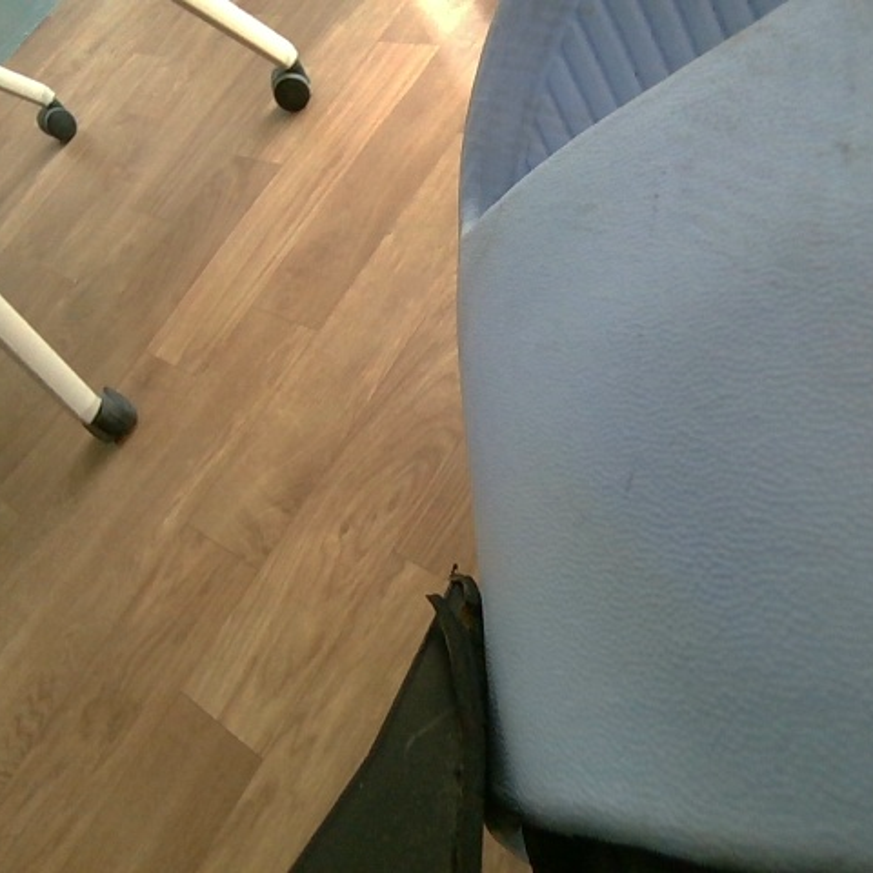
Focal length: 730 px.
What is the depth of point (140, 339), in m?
0.880
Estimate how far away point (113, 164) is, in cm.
110.9
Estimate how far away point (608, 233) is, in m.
0.070
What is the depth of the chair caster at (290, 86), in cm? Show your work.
Actual size ≈ 5.6 cm
Edge pixels: (286, 69), (298, 111)
Apparent size = √((298 - 286)² + (111 - 69)²) = 44 px
Depth = focal length × actual size / apparent size = 730 × 5.6 / 44 = 92.9 cm
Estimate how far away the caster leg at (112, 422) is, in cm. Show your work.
Actual size ≈ 5.3 cm
Edge pixels: (103, 441), (125, 397)
Apparent size = √((125 - 103)² + (441 - 397)²) = 49 px
Depth = focal length × actual size / apparent size = 730 × 5.3 / 49 = 79.0 cm
